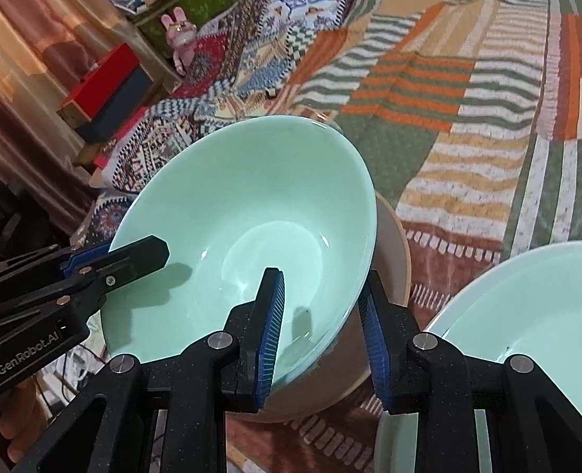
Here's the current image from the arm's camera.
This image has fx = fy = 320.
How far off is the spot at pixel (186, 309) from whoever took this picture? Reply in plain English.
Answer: In this image, the depth of the spot at pixel (186, 309) is roughly 170 mm.
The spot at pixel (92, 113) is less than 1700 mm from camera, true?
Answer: yes
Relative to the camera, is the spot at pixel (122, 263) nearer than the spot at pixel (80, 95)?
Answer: yes
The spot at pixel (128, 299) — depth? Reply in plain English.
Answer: The distance from the camera to the spot at pixel (128, 299) is 157 mm.
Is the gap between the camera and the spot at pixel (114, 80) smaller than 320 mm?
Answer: no
